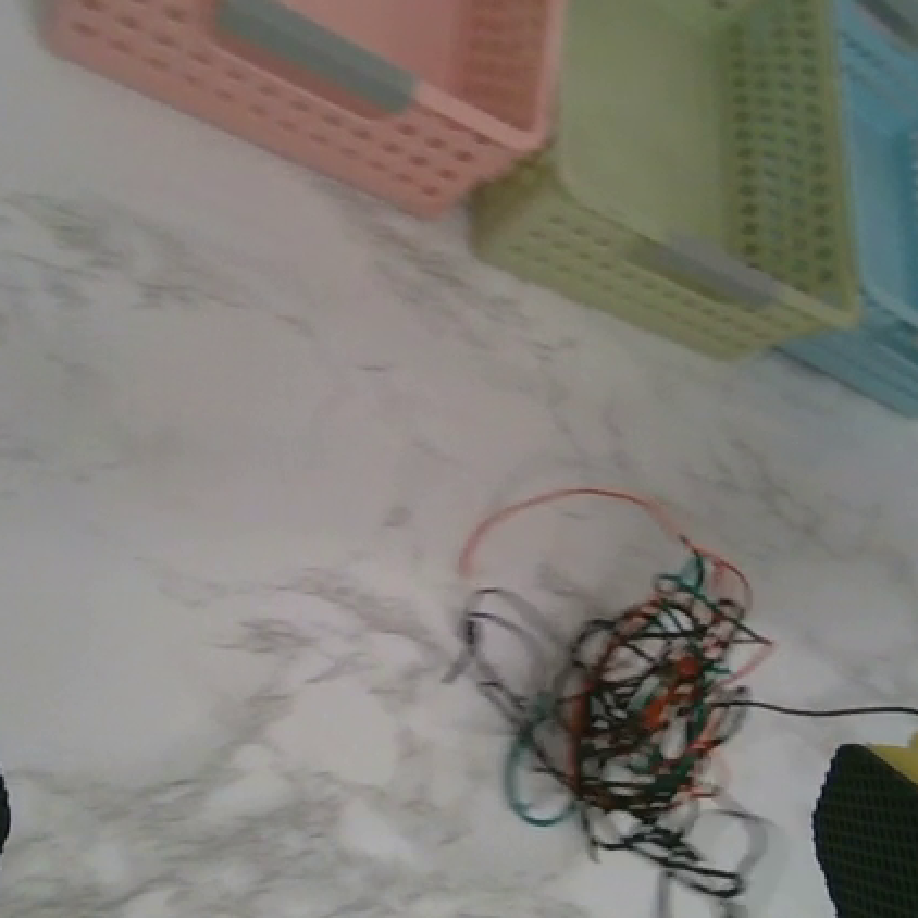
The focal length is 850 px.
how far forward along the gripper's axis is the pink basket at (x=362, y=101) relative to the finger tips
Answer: 316 mm
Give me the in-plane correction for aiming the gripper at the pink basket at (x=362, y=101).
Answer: Left: 24 mm and up: 54 mm
